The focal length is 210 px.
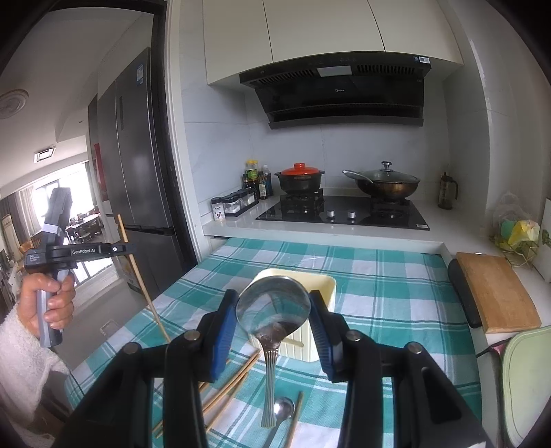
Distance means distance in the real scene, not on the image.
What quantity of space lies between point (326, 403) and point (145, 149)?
47.66 inches

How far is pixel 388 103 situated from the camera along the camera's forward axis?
2.548ft

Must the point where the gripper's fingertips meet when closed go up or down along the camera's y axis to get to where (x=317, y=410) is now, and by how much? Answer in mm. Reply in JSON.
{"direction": "down", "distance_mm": 247}

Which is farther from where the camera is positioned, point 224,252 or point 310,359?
point 224,252

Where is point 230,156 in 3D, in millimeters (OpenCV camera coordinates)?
(-240, -475, 1144)

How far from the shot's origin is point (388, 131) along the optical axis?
3.097ft

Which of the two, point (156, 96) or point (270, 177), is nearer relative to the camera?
point (156, 96)

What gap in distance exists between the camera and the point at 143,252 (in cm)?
130.6

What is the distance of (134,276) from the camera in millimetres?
1693

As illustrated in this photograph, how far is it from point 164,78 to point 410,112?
1.194 metres

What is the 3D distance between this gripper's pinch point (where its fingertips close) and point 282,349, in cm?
29.5

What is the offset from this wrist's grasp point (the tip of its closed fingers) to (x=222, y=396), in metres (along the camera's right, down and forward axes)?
(-0.090, 0.248, 0.166)

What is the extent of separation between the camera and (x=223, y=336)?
0.082 m

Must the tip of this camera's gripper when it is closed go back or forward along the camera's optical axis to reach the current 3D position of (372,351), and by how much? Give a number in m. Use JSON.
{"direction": "back", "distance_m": 0.064}

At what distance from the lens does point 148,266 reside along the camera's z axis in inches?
52.75

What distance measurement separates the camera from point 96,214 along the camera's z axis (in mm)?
4125

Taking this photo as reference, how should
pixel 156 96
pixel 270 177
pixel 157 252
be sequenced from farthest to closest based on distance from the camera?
1. pixel 270 177
2. pixel 157 252
3. pixel 156 96

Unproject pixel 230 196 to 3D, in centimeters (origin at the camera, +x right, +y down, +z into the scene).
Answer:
(-21.5, -21.7, 106.1)

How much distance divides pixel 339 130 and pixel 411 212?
2.021 feet

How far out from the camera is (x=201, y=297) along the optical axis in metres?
0.580

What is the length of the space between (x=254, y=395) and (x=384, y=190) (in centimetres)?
81.9

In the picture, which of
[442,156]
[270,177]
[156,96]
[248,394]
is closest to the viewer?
[248,394]

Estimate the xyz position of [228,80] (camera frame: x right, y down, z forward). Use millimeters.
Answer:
(-228, -823, 858)

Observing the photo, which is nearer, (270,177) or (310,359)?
(310,359)

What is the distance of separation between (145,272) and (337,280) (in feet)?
4.708

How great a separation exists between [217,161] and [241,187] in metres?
0.267

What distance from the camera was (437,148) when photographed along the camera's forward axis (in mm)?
845
